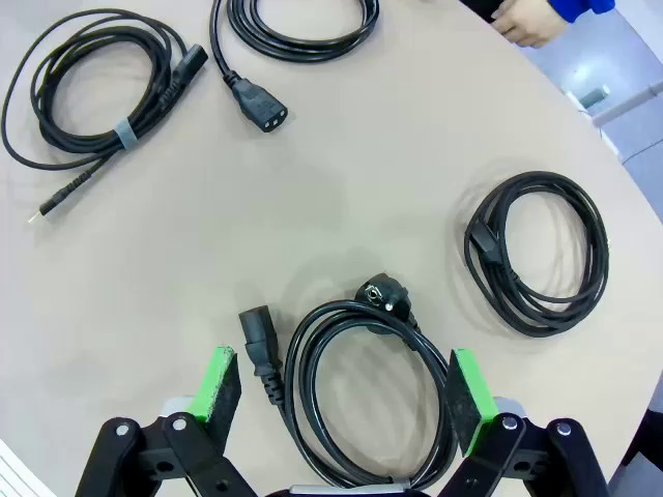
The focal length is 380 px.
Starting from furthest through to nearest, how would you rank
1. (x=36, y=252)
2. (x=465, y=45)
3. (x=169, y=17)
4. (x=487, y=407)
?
(x=465, y=45) → (x=169, y=17) → (x=36, y=252) → (x=487, y=407)

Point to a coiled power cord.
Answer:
[363, 403]

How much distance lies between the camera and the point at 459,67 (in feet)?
0.954

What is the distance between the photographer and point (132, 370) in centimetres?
22.2

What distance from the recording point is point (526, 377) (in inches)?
10.66

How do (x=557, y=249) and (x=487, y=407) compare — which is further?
(x=557, y=249)

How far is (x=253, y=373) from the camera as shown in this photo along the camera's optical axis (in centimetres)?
23.6

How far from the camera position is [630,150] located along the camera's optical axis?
1484 millimetres

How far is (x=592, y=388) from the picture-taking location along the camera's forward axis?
283 millimetres

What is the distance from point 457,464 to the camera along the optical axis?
0.828 ft

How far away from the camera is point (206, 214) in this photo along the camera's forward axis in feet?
0.794

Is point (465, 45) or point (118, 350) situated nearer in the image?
point (118, 350)

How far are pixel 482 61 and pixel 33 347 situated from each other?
451 mm

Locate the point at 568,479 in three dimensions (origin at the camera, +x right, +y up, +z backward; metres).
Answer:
(0.061, -0.058, -0.071)

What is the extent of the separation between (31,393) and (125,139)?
207 mm

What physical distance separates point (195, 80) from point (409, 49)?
0.182 m

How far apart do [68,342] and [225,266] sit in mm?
132

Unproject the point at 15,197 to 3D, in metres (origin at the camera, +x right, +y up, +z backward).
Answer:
(-0.255, 0.050, -0.215)
